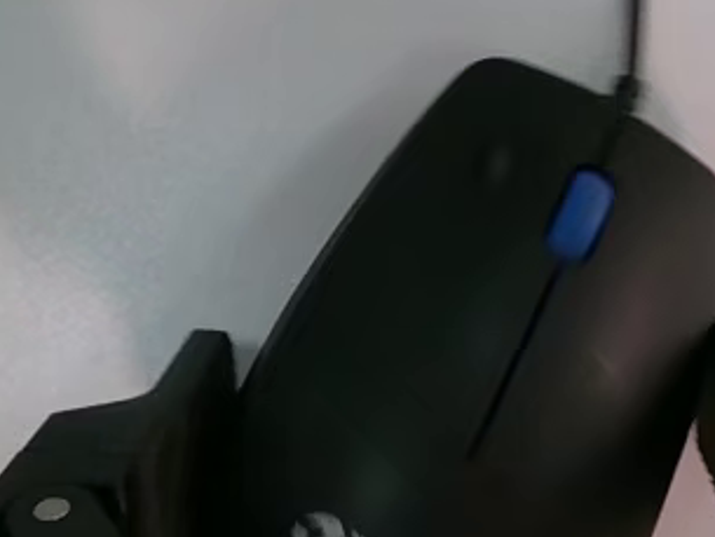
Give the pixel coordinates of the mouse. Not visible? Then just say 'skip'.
(470,456)
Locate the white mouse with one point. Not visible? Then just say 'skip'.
skip
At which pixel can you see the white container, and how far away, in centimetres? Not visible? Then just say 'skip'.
skip
